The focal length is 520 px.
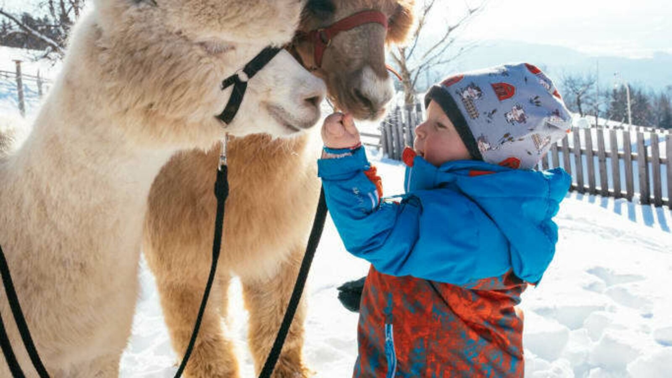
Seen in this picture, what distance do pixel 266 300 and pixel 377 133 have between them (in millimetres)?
13089

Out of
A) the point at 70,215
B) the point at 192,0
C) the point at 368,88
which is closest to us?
the point at 192,0

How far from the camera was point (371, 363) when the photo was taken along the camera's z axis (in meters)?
1.61

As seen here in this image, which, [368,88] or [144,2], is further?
[368,88]

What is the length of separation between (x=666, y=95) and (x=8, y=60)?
83.1 m

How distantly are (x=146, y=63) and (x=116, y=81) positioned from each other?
0.09 m

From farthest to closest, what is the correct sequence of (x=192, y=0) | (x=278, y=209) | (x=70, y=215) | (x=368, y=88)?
(x=278, y=209)
(x=368, y=88)
(x=70, y=215)
(x=192, y=0)

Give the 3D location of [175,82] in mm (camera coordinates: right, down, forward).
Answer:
(-392, -260, 1271)

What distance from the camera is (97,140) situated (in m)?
1.37

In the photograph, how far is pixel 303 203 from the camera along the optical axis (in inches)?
93.7

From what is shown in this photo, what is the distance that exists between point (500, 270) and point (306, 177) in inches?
45.7

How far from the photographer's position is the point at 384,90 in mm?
1822

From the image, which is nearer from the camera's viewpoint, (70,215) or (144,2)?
(144,2)

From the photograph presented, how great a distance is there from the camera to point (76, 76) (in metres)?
1.34

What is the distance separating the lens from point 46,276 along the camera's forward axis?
1497 millimetres

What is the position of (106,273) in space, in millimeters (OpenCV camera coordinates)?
(-687, 252, 1561)

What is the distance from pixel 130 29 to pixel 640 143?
306 inches

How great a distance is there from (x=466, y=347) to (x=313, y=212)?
1.14 meters

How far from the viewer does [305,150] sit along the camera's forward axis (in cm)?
228

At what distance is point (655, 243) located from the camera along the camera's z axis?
16.8 feet

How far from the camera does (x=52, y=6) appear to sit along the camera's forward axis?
18.5 ft

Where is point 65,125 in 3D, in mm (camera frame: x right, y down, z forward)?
(-719, -169, 1383)

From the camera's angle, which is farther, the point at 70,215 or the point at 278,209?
the point at 278,209
